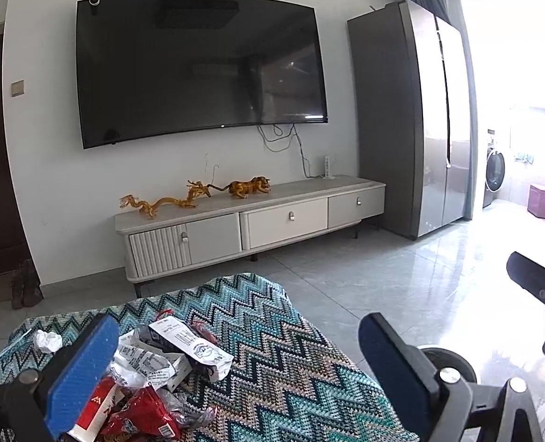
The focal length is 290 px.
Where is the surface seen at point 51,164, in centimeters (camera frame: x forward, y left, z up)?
(119.1, 116.8, 32.3)

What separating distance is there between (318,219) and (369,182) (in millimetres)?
553

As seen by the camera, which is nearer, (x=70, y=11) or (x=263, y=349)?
(x=263, y=349)

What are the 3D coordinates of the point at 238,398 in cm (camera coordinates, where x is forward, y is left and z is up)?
(33.6, 4.0, -24.0)

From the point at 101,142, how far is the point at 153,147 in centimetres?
29.6

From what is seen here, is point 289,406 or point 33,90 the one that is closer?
point 289,406

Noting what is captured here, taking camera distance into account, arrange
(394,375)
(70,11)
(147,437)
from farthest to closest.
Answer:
(70,11) > (147,437) > (394,375)

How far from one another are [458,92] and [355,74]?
3.003ft

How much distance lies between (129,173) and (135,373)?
1338 millimetres

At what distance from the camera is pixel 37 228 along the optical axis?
122.6cm

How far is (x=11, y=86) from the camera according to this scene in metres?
0.955

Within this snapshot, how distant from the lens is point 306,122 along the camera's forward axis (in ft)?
6.174

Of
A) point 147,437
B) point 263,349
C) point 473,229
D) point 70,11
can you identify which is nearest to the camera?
point 147,437

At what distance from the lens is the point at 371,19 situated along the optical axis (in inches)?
67.23

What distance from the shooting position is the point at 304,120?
1863 mm

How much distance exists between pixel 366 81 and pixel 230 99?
3.715ft

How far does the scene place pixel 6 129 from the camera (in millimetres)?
1006

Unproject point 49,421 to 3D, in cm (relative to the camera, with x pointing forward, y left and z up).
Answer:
(4.5, 5.8, -5.4)

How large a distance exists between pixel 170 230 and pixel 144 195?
320mm

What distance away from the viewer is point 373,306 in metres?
1.272

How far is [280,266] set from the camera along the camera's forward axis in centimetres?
172.1

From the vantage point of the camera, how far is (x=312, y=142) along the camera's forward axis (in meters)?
2.009

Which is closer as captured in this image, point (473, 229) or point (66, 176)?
point (66, 176)
